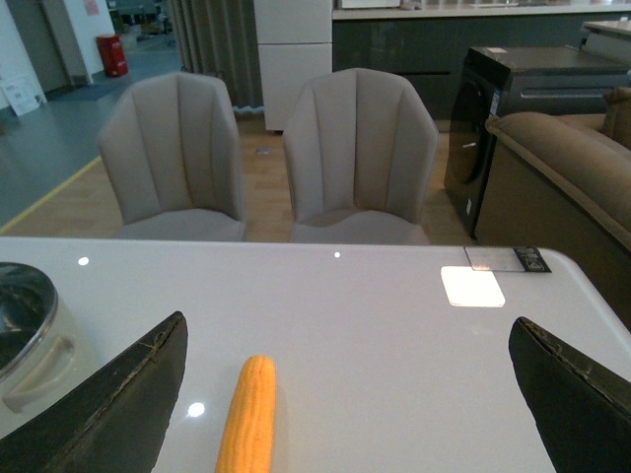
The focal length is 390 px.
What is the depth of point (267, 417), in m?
0.40
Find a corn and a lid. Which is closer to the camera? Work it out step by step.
Corn: pixel (248, 431), depth ≈ 37.2 cm
Lid: pixel (27, 291), depth ≈ 45.6 cm
Depths: 37.2 < 45.6
Closer: corn
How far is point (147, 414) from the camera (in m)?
0.08
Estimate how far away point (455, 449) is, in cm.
41.4
